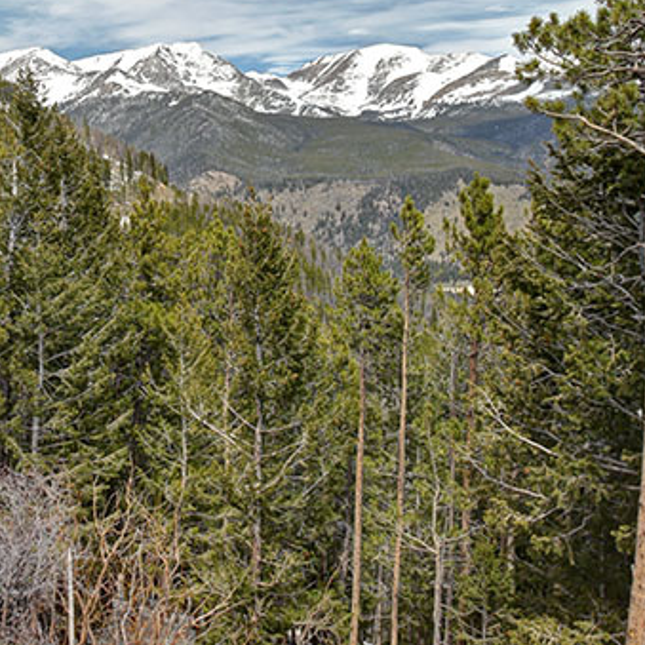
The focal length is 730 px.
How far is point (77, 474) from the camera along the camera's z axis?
17850 mm

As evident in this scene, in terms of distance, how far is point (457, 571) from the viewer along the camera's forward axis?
25051 mm

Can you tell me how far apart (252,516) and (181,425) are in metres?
5.40

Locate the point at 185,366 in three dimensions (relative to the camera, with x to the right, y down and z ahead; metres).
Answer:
(-3.70, 1.13, 19.52)

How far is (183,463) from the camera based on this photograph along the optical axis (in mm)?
19323

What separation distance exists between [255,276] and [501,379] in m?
5.70

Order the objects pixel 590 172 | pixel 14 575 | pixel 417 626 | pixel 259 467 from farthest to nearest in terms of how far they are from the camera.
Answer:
pixel 417 626, pixel 259 467, pixel 590 172, pixel 14 575

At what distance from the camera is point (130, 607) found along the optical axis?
7563 millimetres

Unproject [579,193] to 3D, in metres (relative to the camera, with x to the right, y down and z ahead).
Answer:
(4.06, -2.10, 11.92)

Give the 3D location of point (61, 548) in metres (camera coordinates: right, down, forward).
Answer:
(-4.10, 3.51, 11.53)

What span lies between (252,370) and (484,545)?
728 centimetres

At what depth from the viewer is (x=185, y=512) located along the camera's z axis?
53.6ft

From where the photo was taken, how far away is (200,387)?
18.8m

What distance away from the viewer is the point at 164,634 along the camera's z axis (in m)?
8.16

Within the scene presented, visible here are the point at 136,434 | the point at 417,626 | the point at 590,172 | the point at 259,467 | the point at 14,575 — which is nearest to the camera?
the point at 14,575

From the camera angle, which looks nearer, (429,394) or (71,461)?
(71,461)

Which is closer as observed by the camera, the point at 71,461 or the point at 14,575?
the point at 14,575

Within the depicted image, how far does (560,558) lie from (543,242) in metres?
5.46

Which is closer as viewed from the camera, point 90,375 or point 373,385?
point 90,375

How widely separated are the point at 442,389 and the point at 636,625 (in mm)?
15508

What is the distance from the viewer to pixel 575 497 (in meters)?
11.0

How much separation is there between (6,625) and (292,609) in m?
7.25

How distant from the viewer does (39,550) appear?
34.5 ft
